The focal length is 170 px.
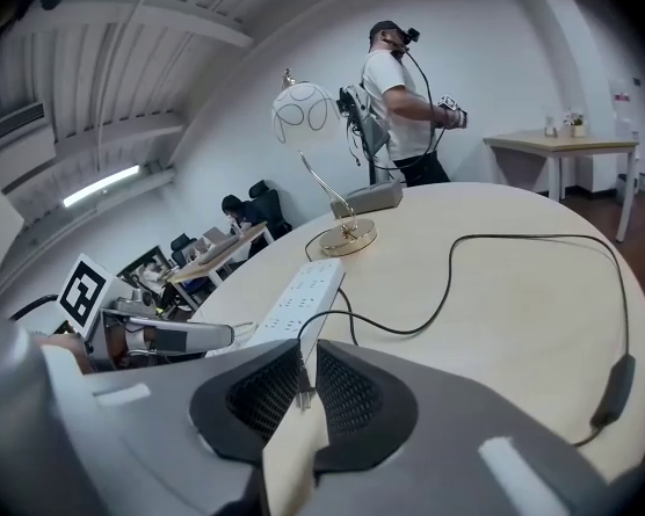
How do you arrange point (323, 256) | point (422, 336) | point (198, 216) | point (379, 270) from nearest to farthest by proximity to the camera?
point (422, 336)
point (379, 270)
point (323, 256)
point (198, 216)

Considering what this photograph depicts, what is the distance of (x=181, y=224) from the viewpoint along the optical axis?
10.288ft

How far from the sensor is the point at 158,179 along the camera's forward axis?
7.592 feet

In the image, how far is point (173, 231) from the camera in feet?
9.85

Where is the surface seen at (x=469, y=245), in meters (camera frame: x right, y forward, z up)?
(0.242, 0.245, 0.021)

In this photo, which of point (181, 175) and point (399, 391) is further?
point (181, 175)

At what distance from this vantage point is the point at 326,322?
23.5 cm

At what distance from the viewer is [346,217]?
615mm

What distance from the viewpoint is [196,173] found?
7.608ft

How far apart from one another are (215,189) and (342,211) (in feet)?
8.60

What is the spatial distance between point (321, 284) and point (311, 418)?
17.9cm

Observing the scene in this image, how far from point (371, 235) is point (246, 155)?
7.323ft

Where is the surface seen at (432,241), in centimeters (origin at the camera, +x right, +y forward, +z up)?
(20.2, 29.6, 3.0)

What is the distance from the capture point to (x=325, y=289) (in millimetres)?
258

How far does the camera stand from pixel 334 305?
0.849 feet

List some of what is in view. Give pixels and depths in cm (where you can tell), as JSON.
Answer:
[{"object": "lamp", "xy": [347, 238], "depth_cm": 40.2}, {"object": "person", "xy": [405, 85]}, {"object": "white power strip", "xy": [298, 296], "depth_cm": 27.1}, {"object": "inline switch", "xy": [614, 391]}, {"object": "black cord", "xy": [440, 305]}]

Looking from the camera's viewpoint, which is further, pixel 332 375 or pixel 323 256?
pixel 323 256
